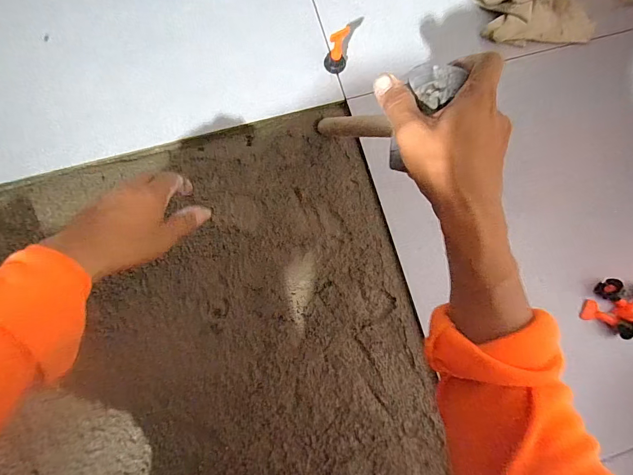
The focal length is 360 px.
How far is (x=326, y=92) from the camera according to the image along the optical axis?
1.798 feet

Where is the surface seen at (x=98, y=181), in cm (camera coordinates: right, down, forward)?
(-31.5, -8.0, 51.5)

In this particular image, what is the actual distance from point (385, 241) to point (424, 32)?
1.156ft

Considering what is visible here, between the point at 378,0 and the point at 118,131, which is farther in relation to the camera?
the point at 378,0

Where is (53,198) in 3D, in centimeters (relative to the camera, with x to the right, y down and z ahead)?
(-37.3, -5.5, 50.4)

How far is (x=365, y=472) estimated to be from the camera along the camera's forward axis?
0.477 m

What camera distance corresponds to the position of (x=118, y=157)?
526 millimetres

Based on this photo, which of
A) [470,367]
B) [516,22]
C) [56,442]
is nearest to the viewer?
[470,367]

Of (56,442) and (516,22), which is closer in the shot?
(56,442)

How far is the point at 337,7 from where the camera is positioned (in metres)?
0.576

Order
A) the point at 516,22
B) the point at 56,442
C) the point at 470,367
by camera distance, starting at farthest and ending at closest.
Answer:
the point at 516,22
the point at 56,442
the point at 470,367

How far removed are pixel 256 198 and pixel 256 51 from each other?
237mm

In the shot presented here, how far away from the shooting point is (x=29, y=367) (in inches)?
10.02

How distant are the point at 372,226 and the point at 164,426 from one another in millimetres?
394

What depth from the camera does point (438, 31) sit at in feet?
1.905

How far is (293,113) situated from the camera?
0.547 metres

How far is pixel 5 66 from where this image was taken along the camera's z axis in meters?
0.521

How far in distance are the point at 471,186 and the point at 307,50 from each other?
426 mm

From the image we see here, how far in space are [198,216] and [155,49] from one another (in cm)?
31.9

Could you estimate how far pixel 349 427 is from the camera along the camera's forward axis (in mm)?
484

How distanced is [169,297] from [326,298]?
21.9cm

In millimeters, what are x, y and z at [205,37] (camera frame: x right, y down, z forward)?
(-172, -310, 552)

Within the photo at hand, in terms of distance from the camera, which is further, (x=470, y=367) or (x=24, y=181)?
(x=24, y=181)
